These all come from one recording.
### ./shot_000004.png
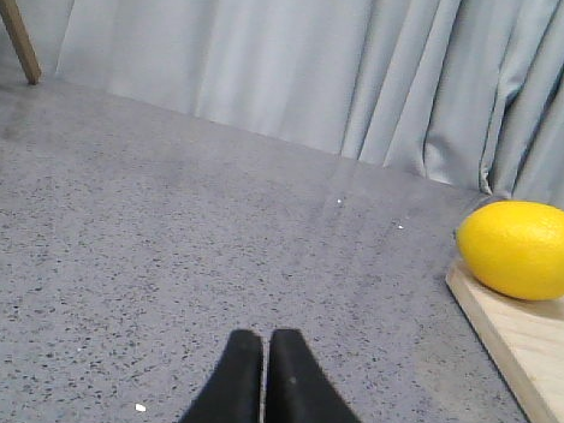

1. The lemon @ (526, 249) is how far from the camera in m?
Looks like 0.392 metres.
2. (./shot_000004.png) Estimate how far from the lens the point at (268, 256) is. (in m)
Its depth is about 0.424 metres.
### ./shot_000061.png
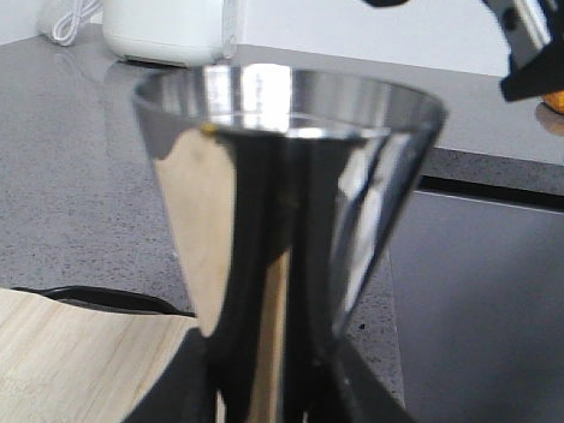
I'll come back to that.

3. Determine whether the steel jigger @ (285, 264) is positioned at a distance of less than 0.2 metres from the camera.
Yep
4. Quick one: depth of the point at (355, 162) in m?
Its depth is about 0.068 metres.
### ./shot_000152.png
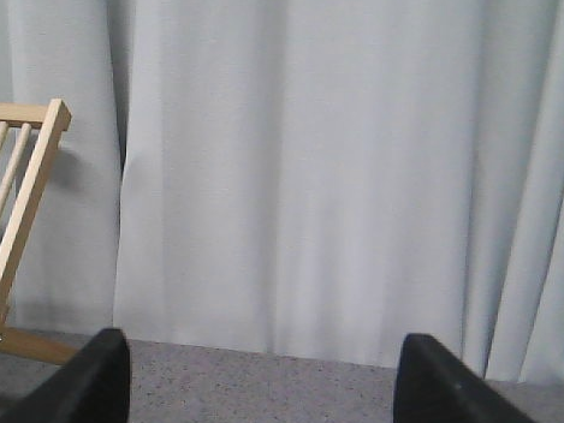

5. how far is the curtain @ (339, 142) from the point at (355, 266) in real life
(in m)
My estimate is 0.133 metres.
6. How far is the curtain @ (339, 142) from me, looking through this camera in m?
Its depth is about 0.597 metres.
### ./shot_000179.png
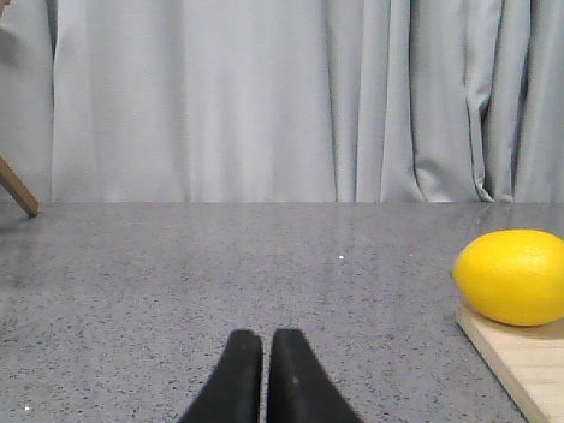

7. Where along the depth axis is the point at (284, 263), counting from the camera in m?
I'd estimate 0.595 metres.
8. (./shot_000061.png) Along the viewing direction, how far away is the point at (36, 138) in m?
It's 0.601 metres away.
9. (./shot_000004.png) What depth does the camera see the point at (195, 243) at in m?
Depth: 0.412 metres.
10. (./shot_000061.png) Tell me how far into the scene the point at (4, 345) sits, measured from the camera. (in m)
The camera is 0.285 metres from the point at (4, 345).
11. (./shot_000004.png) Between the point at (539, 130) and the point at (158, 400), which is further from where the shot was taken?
The point at (539, 130) is farther.
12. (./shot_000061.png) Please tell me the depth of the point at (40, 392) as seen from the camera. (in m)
It's 0.259 metres away.
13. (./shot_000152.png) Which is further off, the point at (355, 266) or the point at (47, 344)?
The point at (355, 266).
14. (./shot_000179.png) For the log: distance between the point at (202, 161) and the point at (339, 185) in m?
Roughly 0.192 metres.
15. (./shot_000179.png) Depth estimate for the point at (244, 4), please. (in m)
Depth: 0.748 metres.
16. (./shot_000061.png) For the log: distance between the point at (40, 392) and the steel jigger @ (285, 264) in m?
That's roughly 0.224 metres.
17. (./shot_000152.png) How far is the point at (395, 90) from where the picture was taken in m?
0.542 metres or so.
